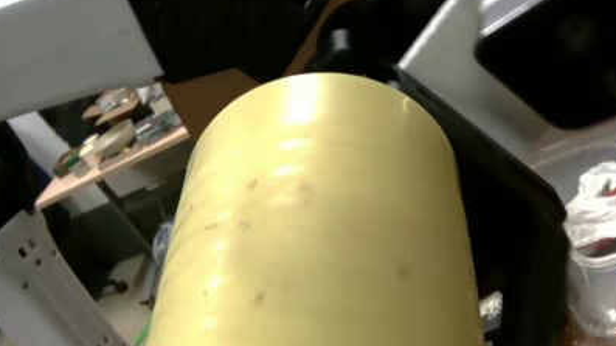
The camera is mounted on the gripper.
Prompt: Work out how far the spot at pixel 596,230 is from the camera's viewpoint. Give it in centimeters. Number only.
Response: 51.5

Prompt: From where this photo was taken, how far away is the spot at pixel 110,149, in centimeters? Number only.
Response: 248.1

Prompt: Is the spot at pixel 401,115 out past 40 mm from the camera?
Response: Yes

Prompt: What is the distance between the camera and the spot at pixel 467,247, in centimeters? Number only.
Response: 9.5

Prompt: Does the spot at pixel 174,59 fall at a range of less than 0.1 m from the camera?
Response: No

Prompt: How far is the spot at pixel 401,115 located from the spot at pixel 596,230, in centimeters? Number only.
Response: 50.8

